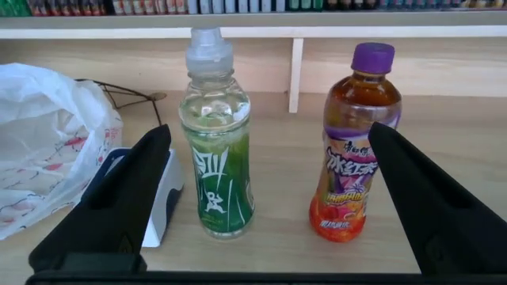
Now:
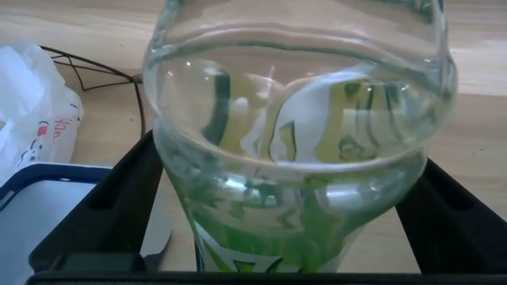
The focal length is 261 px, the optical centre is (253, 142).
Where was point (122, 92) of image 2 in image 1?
[143, 107]
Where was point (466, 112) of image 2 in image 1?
hidden
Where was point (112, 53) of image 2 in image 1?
[133, 79]
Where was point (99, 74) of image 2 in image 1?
[126, 96]
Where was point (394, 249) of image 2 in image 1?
[302, 185]
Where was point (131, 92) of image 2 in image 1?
[150, 107]
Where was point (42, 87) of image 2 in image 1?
[103, 109]
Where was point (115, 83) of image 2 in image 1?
[137, 101]
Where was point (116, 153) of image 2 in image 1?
hidden
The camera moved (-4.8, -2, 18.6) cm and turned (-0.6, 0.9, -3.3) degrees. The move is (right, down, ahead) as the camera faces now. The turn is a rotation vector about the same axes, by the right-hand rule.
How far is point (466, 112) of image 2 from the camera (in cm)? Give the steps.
Match in image 1: hidden, so can't triangulate
Estimated depth ~ 37.7 cm
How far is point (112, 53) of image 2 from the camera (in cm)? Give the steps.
Match in image 1: (133, 79)
Lens distortion: small
With the camera's turn undone = (133, 79) rotated by (0.6, -0.9, 3.3) degrees = (132, 69)
Disparity in x = 132 - 112 = 20 px
Pixels from centre = 132 - 253 = -121 px
Depth = (focal length * move right - pixels from centre * move ahead) / disparity = (261 * (-4.8) - (-121) * 18.6) / 20 = (-1252.8 - (-2250.6)) / 20 = 997.8 / 20 = 49.9 cm
